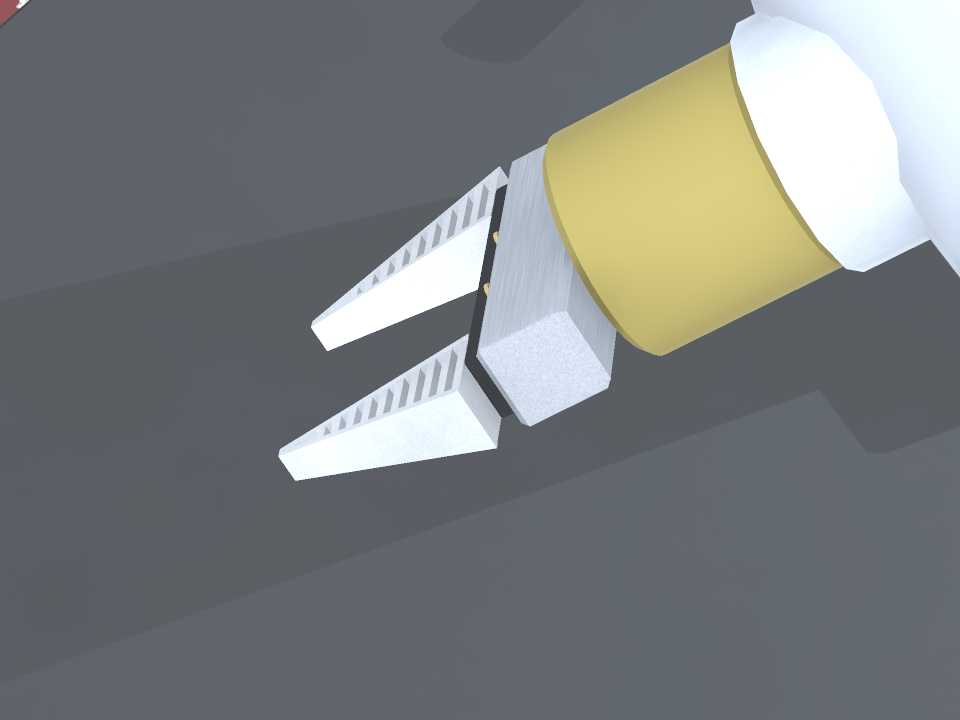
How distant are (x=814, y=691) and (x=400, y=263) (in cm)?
34.0

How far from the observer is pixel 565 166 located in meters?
1.278

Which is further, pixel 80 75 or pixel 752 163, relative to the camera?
pixel 80 75

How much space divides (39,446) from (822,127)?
1.689 ft

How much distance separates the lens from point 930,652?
64.38 inches

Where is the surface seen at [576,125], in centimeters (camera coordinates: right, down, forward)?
(2.9, -7.0, 129.3)

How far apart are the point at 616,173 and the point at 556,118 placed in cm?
46.4

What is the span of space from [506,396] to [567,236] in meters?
0.051

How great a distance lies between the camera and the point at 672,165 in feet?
4.133

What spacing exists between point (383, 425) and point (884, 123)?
0.171 metres

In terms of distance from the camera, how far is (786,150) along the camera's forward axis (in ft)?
4.083

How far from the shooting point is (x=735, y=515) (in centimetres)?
165.8

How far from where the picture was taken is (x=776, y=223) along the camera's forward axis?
125.6 centimetres

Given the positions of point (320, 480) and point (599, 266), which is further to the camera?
point (320, 480)

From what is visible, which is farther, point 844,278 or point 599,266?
point 844,278

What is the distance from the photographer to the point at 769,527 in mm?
1656

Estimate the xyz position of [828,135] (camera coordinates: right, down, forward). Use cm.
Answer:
(9.9, -6.4, 124.0)

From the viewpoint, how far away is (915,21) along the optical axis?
1.220m

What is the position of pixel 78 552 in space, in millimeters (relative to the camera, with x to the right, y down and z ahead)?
(-152, 73, 1652)

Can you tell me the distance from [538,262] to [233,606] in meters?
0.395

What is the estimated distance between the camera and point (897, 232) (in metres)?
1.259
